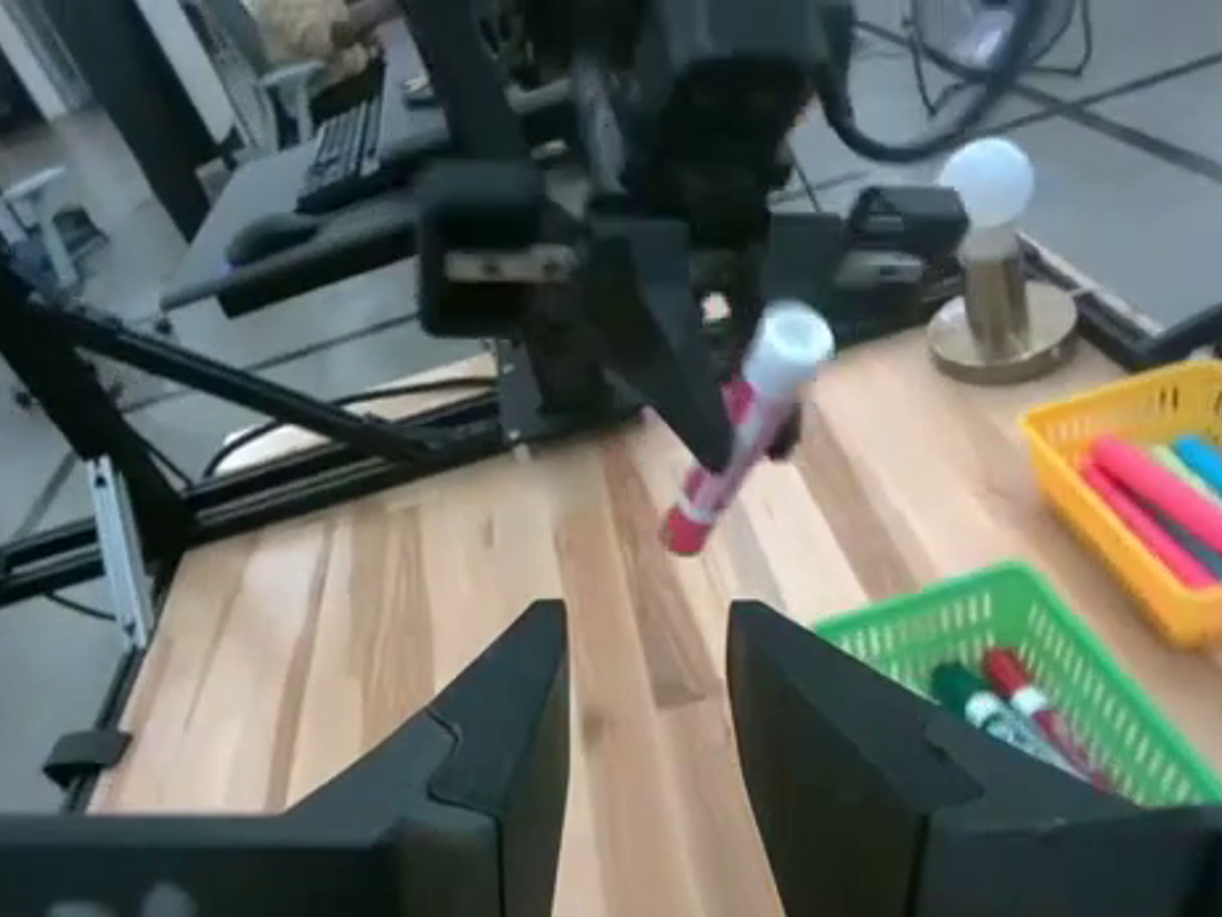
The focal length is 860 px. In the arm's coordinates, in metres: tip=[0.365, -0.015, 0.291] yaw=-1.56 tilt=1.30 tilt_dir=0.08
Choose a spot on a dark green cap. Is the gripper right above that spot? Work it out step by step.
Dark green cap: pixel (952, 677)
Spot straight below the gripper: below the image
Error right in the image: about 0.113 m
Error up in the image: about 0.196 m
Image right, in the arm's axes = (cos(yaw), sin(yaw)) = (cos(-1.56), sin(-1.56)) = (0.011, -1.000)
Image up, in the arm's axes = (-sin(yaw), cos(yaw)) = (1.000, 0.011)
Move = error right * image right + error up * image up = 0.113 * (0.011, -1.000) + 0.196 * (1.000, 0.011) = (0.197, -0.111) m
New position = tip + move = (0.365, -0.015) + (0.197, -0.111) = (0.562, -0.126) m
Length of the move = sqrt(0.197^2 + (-0.111)^2) = 0.226 m
Lined up (within 0.02 m)? 0.226 >= 0.02, so no
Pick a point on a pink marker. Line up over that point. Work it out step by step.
Pink marker: pixel (788, 353)
Spot straight below the gripper: below the image
Error right in the image: about 0.041 m
Error up in the image: about 0.132 m
Image right, in the arm's axes = (cos(yaw), sin(yaw)) = (cos(-1.56), sin(-1.56)) = (0.011, -1.000)
Image up, in the arm's axes = (-sin(yaw), cos(yaw)) = (1.000, 0.011)
Move = error right * image right + error up * image up = 0.041 * (0.011, -1.000) + 0.132 * (1.000, 0.011) = (0.132, -0.040) m
New position = tip + move = (0.365, -0.015) + (0.132, -0.040) = (0.497, -0.055) m
Length of the move = sqrt(0.132^2 + (-0.040)^2) = 0.138 m
Lined up to begin with (within 0.02 m)? 0.138 >= 0.02, so no
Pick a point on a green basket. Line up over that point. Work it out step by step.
Green basket: pixel (995, 608)
Spot straight below the gripper: below the image
Error right in the image: about 0.139 m
Error up in the image: about 0.217 m
Image right, in the arm's axes = (cos(yaw), sin(yaw)) = (cos(-1.56), sin(-1.56)) = (0.011, -1.000)
Image up, in the arm's axes = (-sin(yaw), cos(yaw)) = (1.000, 0.011)
Move = error right * image right + error up * image up = 0.139 * (0.011, -1.000) + 0.217 * (1.000, 0.011) = (0.219, -0.137) m
New position = tip + move = (0.365, -0.015) + (0.219, -0.137) = (0.584, -0.152) m
Length of the move = sqrt(0.219^2 + (-0.137)^2) = 0.258 m
Lined up to begin with (within 0.02 m)? 0.258 >= 0.02, so no
